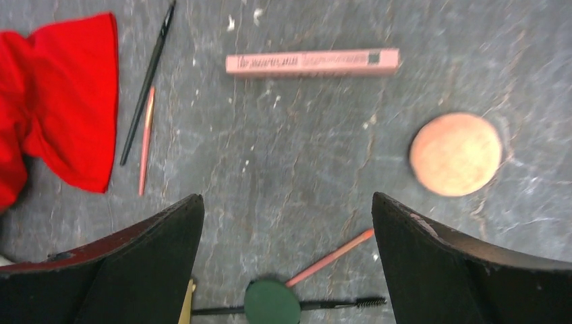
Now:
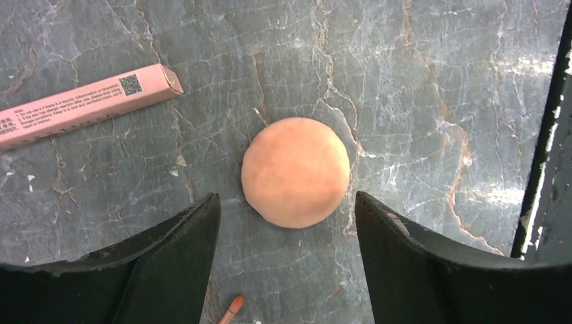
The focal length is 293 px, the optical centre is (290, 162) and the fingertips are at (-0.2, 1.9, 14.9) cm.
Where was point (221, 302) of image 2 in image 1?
[356, 229]
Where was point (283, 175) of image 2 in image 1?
[446, 150]
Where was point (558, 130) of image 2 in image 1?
out of view
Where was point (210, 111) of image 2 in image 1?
[407, 91]
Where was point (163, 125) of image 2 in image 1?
[372, 91]
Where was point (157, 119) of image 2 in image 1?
[369, 86]
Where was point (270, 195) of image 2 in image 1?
[430, 161]
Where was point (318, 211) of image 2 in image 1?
[460, 187]
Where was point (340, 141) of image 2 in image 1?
[498, 143]
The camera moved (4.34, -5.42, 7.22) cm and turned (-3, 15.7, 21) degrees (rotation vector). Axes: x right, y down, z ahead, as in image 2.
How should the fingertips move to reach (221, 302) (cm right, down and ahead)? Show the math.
Same point in image 1: (356, 229)
Lens distortion: small
Corrected for the turn = (356, 229) rotated by (3, -15.7, -21) degrees = (292, 199)
Parallax in y = 199 - 302 = -103 px
Pixels from centre = 199 - 162 = 37 px
Depth = (focal length × move down - pixels from centre × move ahead) / parallax = (293 × (-5.42) - 37 × 7.22) / (-103) = (-1588.06 - 267.14) / (-103) = -1855.2 / (-103) = 18.0 cm
Right of the camera = (x - centre x) × depth / focal length = (221 - 290) × 18.0 / 293 = -4.2 cm
Down from the camera = (y - centre y) × depth / focal length = (302 - 162) × 18.0 / 293 = 8.6 cm
Offset = (right, down, depth) - fingertips = (-4.2, 8.6, 18.0) - (-0.2, 1.9, 14.9) = (-4.0, 6.7, 3.1) cm
Would closing now pinch that exact spot? no
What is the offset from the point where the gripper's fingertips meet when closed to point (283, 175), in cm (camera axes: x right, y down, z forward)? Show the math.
Same point in image 1: (446, 150)
Lens distortion: small
Corrected for the turn = (446, 150) rotated by (3, -15.7, -21) degrees = (341, 100)
Parallax in y = 100 - 175 = -75 px
Pixels from centre = 100 - 162 = -62 px
Depth = (focal length × move down - pixels from centre × move ahead) / parallax = (293 × (-5.42) - (-62) × 7.22) / (-75) = (-1588.06 - (-447.64)) / (-75) = -1140.42 / (-75) = 15.2 cm
Right of the camera = (x - centre x) × depth / focal length = (283 - 290) × 15.2 / 293 = -0.4 cm
Down from the camera = (y - centre y) × depth / focal length = (175 - 162) × 15.2 / 293 = 0.7 cm
Offset = (right, down, depth) - fingertips = (-0.4, 0.7, 15.2) - (-0.2, 1.9, 14.9) = (-0.2, -1.2, 0.3) cm
Would closing now pinch that exact spot? maybe
